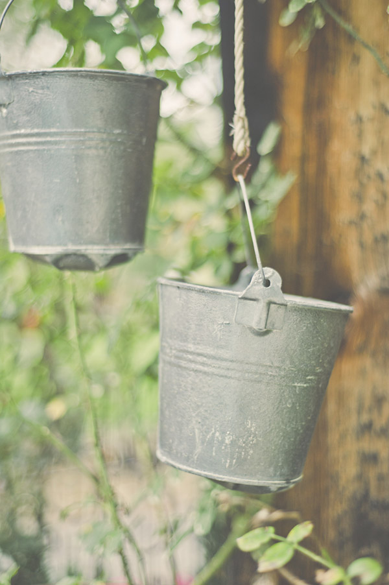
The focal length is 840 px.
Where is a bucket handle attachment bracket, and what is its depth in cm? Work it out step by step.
Location: (262, 303)
Edge pixels: (255, 330), (271, 268)
Span in pixels = sqrt((271 - 255)^2 + (330 - 268)^2) = 64 px
Real span: about 4.1 cm
Distance = focal length * real span / span in pixels = 840 * 4.1 / 64 = 53.8 cm
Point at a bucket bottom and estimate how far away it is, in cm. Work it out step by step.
Location: (235, 481)
Edge pixels: (158, 458), (288, 489)
Span in pixels = sqrt((288 - 158)^2 + (489 - 458)^2) = 134 px
Real span: about 9.2 cm
Distance = focal length * real span / span in pixels = 840 * 9.2 / 134 = 57.7 cm
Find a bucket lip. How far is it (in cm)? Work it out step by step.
Location: (233, 292)
Edge pixels: (157, 281), (351, 310)
Span in pixels = sqrt((351 - 157)^2 + (310 - 281)^2) = 196 px
Real span: about 13.0 cm
Distance = focal length * real span / span in pixels = 840 * 13.0 / 196 = 55.7 cm
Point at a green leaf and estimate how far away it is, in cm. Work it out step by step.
Location: (255, 538)
Edge pixels: (238, 547), (273, 528)
Span in pixels = sqrt((273 - 238)^2 + (547 - 528)^2) = 40 px
Real span: about 2.8 cm
Distance = focal length * real span / span in pixels = 840 * 2.8 / 40 = 58.8 cm
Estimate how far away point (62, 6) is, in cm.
74.5
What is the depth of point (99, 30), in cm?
69.1
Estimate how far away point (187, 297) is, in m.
0.565
